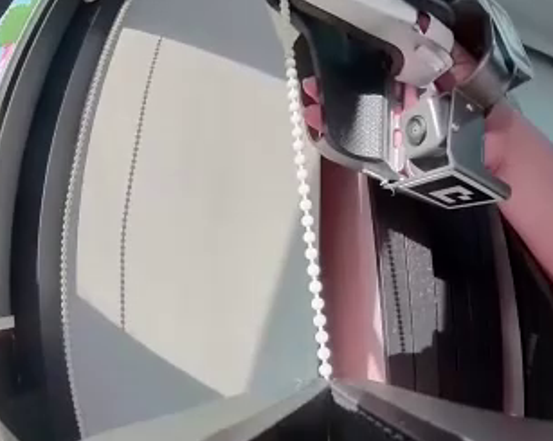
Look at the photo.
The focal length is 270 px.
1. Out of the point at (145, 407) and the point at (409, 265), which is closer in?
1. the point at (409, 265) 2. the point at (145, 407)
2.
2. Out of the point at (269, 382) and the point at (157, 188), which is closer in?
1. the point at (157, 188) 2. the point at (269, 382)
2.
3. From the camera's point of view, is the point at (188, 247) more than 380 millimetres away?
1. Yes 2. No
2.
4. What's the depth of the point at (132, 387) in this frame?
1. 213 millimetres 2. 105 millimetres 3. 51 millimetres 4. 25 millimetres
1.
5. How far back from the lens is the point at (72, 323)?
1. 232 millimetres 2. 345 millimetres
1.
